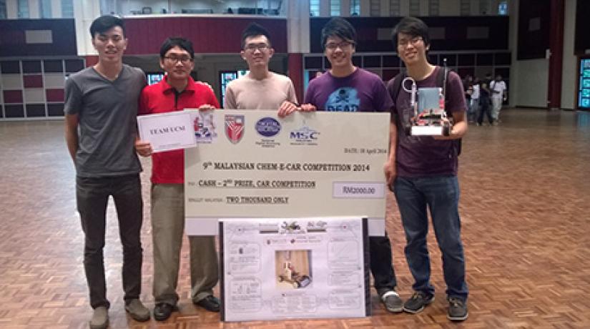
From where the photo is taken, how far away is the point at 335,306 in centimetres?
345

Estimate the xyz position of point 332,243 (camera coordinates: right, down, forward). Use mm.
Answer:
(242, 515, 3414)

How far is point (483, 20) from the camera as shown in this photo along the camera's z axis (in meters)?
27.8

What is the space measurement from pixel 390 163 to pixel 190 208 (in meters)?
1.33

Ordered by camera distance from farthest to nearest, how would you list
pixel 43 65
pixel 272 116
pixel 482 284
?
pixel 43 65 → pixel 482 284 → pixel 272 116

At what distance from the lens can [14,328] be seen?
139 inches

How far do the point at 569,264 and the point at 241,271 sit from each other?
3.02 meters

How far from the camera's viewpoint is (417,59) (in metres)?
3.31

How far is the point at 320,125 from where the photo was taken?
334cm

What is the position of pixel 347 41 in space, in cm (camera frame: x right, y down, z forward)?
(35, -81, 347)

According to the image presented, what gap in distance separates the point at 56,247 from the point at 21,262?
51 centimetres

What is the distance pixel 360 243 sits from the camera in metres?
3.42

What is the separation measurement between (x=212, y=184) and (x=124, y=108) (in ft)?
2.42

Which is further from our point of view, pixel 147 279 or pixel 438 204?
pixel 147 279

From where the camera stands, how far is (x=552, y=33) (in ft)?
82.2

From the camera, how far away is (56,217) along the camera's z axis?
667 cm

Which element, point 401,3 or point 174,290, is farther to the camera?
point 401,3

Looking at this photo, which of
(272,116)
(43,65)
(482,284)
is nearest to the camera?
(272,116)

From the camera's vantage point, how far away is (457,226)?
11.3 ft

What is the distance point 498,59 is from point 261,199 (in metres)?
28.3

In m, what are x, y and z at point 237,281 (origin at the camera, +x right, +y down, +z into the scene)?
(-0.37, 0.76, 3.40)

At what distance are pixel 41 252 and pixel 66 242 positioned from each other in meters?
0.38

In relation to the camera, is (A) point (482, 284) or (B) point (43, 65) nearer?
(A) point (482, 284)
